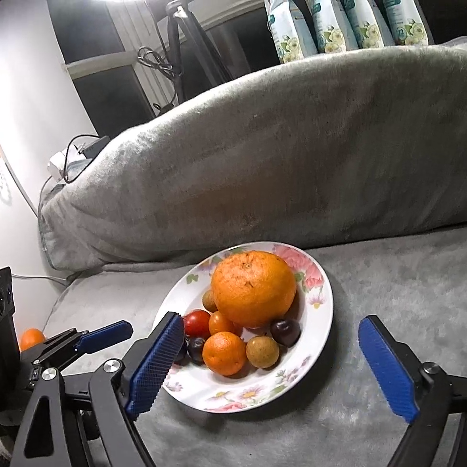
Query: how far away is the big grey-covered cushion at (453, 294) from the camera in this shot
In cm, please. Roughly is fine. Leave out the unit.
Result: 17
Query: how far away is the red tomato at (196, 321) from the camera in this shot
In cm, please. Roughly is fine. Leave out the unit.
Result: 22
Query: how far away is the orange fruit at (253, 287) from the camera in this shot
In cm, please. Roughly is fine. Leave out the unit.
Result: 19
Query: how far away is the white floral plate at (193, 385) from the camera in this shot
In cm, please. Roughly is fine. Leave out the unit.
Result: 17
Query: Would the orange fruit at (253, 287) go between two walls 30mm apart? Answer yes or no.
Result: No
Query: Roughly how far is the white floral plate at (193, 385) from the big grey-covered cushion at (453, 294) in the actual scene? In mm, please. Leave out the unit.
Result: 237
